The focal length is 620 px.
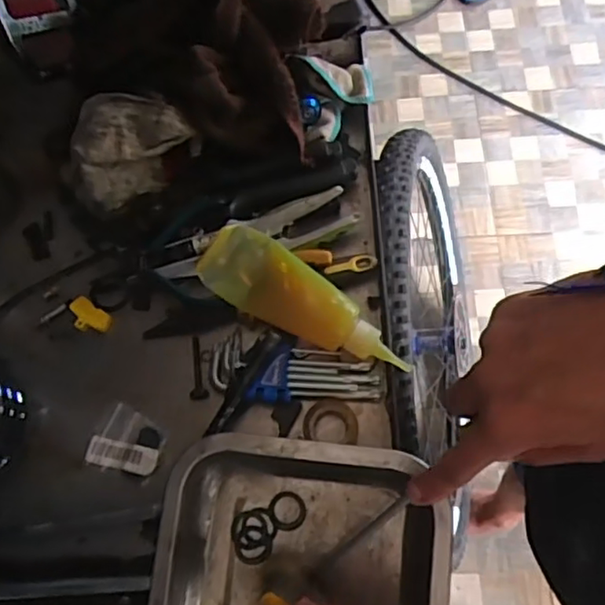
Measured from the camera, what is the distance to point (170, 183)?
555 mm

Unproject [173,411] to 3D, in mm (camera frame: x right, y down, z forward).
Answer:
(-101, 85, 485)

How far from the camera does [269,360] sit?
471 mm

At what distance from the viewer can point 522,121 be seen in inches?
62.48

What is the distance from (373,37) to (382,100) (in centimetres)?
18.2

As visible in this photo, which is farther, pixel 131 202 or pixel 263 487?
pixel 131 202

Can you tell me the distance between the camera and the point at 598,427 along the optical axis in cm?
29.0

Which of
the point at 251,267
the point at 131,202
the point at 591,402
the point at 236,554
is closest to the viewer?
the point at 591,402

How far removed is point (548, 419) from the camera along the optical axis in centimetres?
29.3

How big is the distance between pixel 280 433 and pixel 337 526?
8.2cm

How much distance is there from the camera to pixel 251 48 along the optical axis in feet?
1.63

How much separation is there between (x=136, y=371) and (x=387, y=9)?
1.50 metres

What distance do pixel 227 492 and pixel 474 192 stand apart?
4.075ft

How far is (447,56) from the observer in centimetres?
164.7

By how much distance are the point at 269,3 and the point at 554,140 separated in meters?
1.27

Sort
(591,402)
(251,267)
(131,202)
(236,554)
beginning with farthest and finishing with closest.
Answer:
1. (131,202)
2. (251,267)
3. (236,554)
4. (591,402)

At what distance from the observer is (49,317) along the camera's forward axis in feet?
1.69

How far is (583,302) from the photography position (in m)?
0.29

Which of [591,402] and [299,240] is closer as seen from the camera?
[591,402]

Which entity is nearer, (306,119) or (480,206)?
(306,119)

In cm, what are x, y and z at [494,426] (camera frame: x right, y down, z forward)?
(9.5, 6.1, 30.6)

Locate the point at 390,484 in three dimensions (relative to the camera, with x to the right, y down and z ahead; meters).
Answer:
(0.062, 0.128, 0.434)

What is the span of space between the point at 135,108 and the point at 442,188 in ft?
2.60
